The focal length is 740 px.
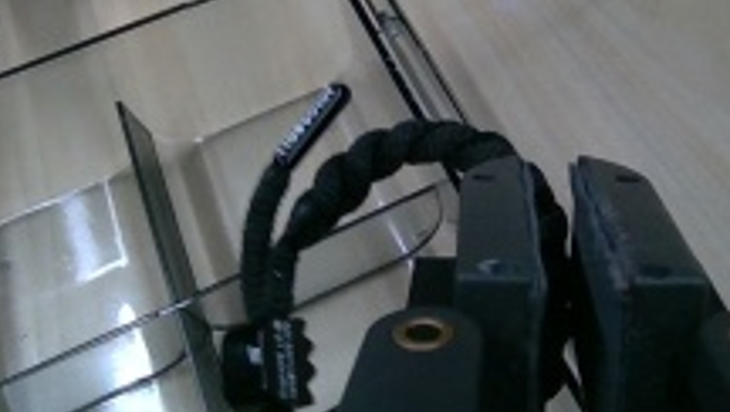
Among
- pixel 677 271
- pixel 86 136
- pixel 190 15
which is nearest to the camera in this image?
pixel 677 271

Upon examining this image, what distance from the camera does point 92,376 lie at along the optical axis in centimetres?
17.0

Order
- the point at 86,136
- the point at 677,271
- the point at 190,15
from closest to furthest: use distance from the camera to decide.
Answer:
the point at 677,271, the point at 190,15, the point at 86,136

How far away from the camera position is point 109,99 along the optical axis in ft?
0.618

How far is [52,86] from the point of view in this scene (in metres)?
0.178

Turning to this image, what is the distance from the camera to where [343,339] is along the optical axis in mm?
176

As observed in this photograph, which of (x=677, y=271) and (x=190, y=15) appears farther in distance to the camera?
(x=190, y=15)

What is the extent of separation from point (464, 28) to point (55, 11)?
134mm

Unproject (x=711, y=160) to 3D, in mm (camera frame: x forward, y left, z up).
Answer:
(178, -89, 12)

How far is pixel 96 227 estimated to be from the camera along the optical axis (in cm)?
20.5

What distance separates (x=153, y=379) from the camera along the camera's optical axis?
18.0cm

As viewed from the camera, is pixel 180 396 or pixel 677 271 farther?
pixel 180 396

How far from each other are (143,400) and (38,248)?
0.055 metres

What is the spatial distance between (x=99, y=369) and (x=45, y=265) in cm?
4.6

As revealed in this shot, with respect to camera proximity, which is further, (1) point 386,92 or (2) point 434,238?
(1) point 386,92

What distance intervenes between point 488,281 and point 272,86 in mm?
142

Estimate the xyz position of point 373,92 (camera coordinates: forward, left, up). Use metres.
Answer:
(0.207, -0.003, 0.032)

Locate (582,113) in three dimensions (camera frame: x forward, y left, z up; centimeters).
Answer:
(19.3, -5.9, 2.5)

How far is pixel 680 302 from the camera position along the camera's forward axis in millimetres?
68

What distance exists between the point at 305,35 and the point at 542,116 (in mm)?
66

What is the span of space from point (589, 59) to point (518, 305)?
0.147 metres

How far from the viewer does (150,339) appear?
0.166 m

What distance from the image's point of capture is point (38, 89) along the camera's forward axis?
0.178m
